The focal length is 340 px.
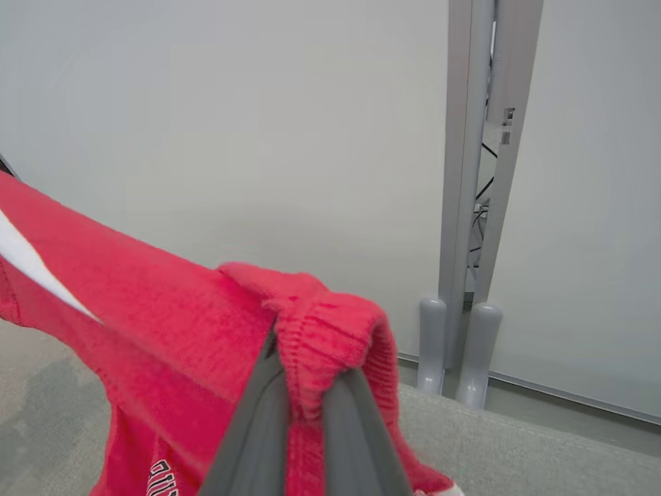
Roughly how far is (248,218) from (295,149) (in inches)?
6.44

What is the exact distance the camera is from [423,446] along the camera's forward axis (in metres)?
0.238

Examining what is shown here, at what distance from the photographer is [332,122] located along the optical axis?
0.412 m

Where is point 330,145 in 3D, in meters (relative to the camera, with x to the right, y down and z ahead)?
(-0.001, -0.126, 0.429)

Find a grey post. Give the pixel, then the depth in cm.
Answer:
(468,207), 41.1 cm

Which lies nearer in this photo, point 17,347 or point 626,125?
point 626,125

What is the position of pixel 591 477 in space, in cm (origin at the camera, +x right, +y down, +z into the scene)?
(17.0, 14.9, 21.4)

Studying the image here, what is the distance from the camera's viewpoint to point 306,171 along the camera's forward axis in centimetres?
46.6

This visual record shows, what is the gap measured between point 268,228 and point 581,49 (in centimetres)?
42.4

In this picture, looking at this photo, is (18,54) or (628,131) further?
(18,54)

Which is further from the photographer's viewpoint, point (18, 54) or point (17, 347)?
point (18, 54)

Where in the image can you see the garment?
[152, 311]

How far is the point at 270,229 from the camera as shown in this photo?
55.6cm

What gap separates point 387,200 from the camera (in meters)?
0.443

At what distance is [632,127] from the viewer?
1.020 feet

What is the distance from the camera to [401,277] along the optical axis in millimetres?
509

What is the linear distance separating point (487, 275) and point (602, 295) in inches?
4.84

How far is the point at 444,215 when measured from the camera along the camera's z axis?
1.401ft

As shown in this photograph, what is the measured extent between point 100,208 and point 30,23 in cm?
35.8
